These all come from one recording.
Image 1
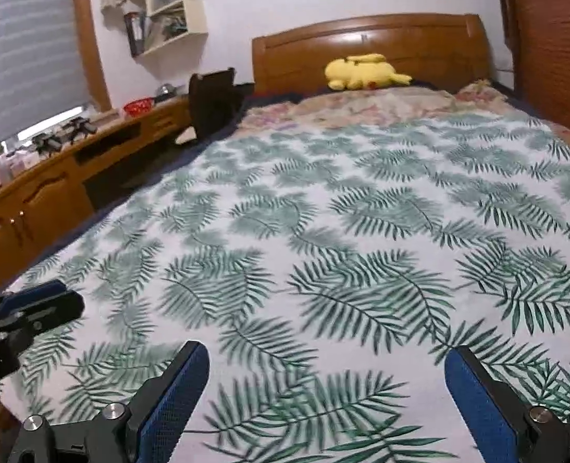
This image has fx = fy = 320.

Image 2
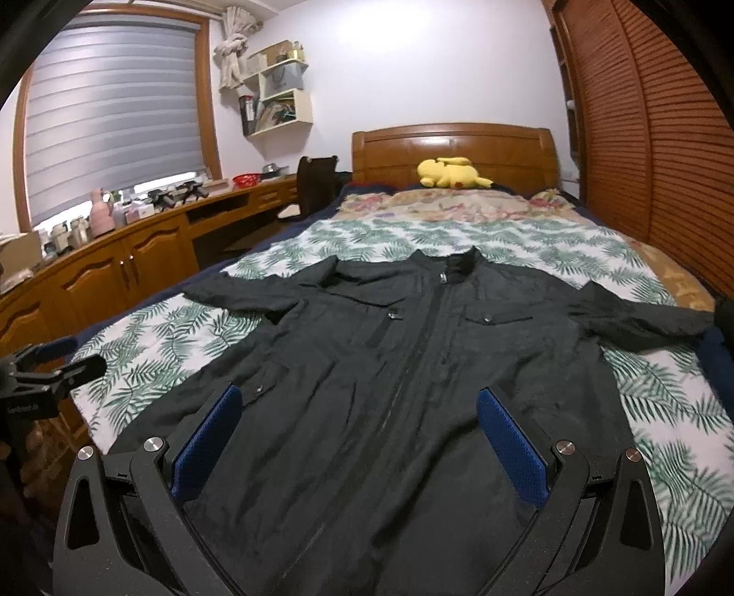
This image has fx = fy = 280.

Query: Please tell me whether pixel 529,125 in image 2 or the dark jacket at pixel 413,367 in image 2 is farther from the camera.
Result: Pixel 529,125 in image 2
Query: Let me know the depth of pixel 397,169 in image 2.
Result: Roughly 1770 mm
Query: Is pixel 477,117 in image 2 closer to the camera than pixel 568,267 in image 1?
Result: No
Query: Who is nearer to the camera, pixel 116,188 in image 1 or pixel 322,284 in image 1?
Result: Pixel 322,284 in image 1
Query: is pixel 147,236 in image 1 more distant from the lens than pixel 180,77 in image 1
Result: No
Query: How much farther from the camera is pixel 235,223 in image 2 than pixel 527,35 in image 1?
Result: 567 mm
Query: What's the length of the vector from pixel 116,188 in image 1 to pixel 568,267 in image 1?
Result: Roughly 1764 mm
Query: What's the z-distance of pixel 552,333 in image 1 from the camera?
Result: Roughly 200 mm
